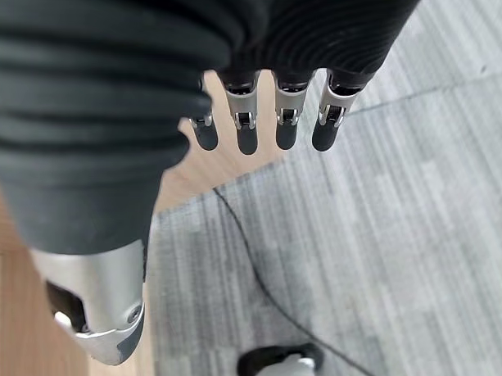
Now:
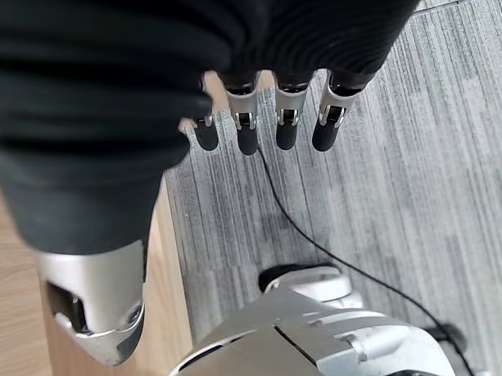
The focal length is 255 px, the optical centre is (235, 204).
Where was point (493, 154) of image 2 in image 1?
[457, 229]
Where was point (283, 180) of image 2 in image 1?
[263, 256]
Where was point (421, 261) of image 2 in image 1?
[404, 340]
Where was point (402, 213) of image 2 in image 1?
[380, 288]
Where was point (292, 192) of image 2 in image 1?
[272, 267]
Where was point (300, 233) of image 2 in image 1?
[281, 312]
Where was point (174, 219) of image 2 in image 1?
[151, 296]
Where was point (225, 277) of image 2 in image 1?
[204, 363]
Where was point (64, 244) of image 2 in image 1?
on the gripper
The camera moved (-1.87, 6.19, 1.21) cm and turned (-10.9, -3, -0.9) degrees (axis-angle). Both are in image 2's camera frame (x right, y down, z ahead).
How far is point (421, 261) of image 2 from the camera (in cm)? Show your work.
Same point in image 1: (404, 340)
Lens distortion: small
Without the rotation = (404, 340) rotated by (10.9, 3, 0.9) degrees = (408, 289)
Parallax in y = 289 - 261 = 28 px
Pixels from centre = 289 - 204 = 85 px
Depth = (focal length * move down - pixels from centre * move ahead) / parallax = (255 * 6.19 - 85 * 1.21) / 28 = (1578.45 - 102.85) / 28 = 1475.6 / 28 = 52.7 cm
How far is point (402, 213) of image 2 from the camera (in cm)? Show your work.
Same point in image 1: (380, 288)
Lens distortion: small
Without the rotation = (380, 288) rotated by (10.9, 3, 0.9) degrees = (390, 241)
Parallax in y = 241 - 213 = 28 px
Pixels from centre = 241 - 204 = 37 px
Depth = (focal length * move down - pixels from centre * move ahead) / parallax = (255 * 6.19 - 37 * 1.21) / 28 = (1578.45 - 44.77) / 28 = 1533.68 / 28 = 54.8 cm
